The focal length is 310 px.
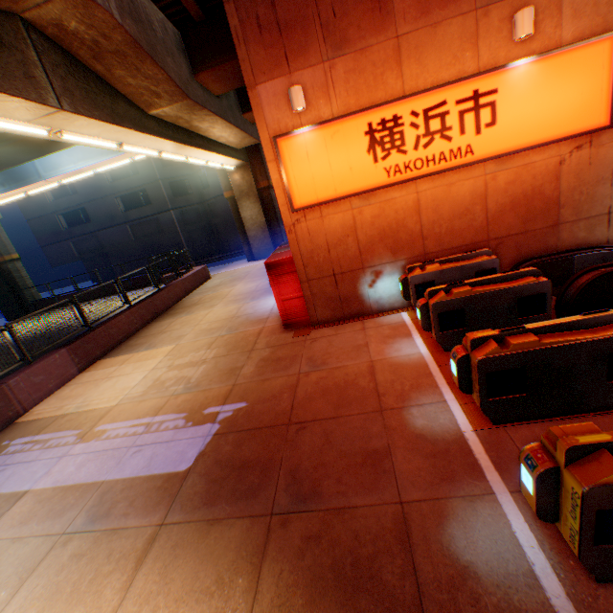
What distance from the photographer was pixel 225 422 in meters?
5.54

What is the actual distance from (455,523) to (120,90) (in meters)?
11.3

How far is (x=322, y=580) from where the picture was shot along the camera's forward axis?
2912mm

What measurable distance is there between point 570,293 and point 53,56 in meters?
11.0

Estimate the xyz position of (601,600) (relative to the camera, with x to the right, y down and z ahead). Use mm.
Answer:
(2248, 2241, 2340)

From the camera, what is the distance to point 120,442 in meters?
5.78

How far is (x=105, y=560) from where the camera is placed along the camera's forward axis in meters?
3.66

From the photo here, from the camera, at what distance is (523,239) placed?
7.29 meters

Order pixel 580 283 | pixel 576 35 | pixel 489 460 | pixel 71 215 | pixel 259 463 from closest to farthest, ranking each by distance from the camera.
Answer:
pixel 489 460
pixel 259 463
pixel 580 283
pixel 576 35
pixel 71 215

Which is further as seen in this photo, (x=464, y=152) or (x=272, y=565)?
(x=464, y=152)

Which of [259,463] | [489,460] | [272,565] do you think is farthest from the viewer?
[259,463]

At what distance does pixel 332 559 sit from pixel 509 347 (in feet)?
9.94

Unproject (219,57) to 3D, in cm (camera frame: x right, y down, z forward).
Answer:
(-268, -768, 947)

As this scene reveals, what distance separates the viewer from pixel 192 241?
34.3 meters

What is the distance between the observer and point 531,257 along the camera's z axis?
7.41 meters

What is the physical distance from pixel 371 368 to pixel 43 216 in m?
42.6

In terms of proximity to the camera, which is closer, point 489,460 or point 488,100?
point 489,460

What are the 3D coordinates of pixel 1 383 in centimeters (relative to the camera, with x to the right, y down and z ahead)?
(-776, 196, 779)

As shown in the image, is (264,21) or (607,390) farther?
(264,21)

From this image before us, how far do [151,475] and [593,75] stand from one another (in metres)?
10.7

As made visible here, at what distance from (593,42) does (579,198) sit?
9.43ft

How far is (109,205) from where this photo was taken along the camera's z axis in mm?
32688

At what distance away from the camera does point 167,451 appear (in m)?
5.21
